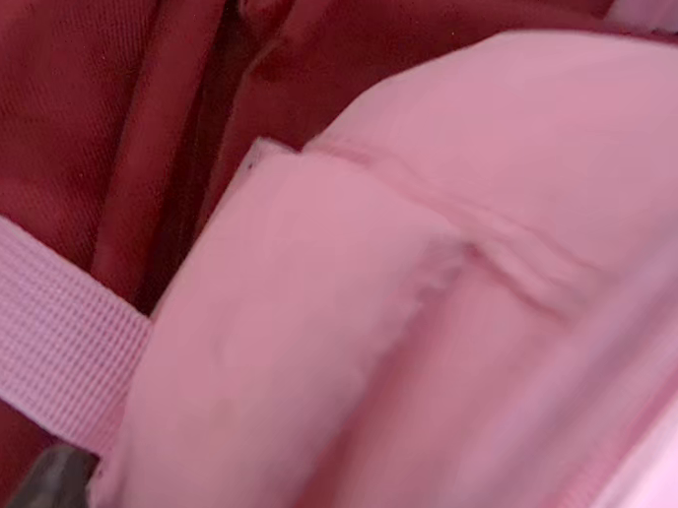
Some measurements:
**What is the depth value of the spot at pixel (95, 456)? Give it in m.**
0.102

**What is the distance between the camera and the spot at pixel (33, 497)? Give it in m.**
0.082

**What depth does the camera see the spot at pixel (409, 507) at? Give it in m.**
0.076

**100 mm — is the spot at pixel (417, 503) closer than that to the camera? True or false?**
true

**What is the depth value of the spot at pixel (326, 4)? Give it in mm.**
186

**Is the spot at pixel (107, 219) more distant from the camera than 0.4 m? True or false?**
false

